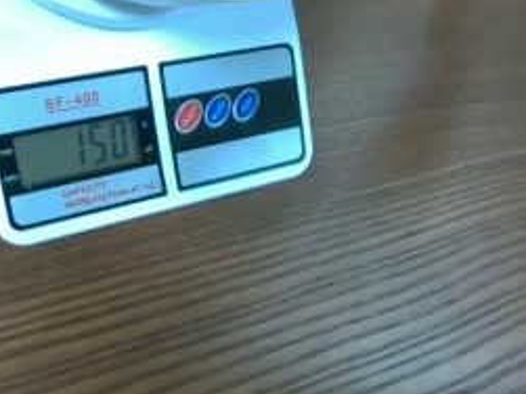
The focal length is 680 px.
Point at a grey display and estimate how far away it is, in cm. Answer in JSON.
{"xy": [86, 149], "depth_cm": 27.6}
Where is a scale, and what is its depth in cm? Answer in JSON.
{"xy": [137, 101], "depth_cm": 28.2}
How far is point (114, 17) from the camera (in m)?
0.264
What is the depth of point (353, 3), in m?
0.352
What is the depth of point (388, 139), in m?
0.361
